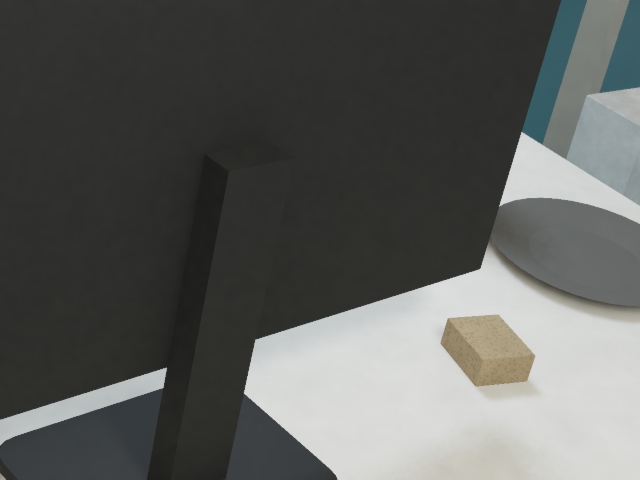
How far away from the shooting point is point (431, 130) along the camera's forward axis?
3.321 feet

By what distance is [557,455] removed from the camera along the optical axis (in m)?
1.136

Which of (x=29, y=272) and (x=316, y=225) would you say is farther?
(x=316, y=225)

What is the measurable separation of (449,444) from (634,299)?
355 millimetres

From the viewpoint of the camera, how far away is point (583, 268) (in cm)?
143.6

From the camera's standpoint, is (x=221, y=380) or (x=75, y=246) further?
(x=221, y=380)

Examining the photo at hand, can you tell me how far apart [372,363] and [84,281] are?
41.6cm

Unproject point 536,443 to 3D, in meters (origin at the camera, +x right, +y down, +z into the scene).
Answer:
(0.184, 0.173, 1.145)

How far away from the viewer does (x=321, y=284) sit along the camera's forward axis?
101.4 centimetres

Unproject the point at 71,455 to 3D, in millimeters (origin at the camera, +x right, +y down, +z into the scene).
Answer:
(-184, 159, 994)

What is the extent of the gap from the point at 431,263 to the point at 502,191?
0.286 ft

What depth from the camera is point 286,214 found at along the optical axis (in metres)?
0.945

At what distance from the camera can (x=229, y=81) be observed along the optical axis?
0.843m

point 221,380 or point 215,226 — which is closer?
point 215,226

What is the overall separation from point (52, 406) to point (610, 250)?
69.4cm

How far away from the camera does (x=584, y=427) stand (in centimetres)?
118.1

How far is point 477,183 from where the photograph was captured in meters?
1.090

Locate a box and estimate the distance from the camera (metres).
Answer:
(487,350), 1.202 metres
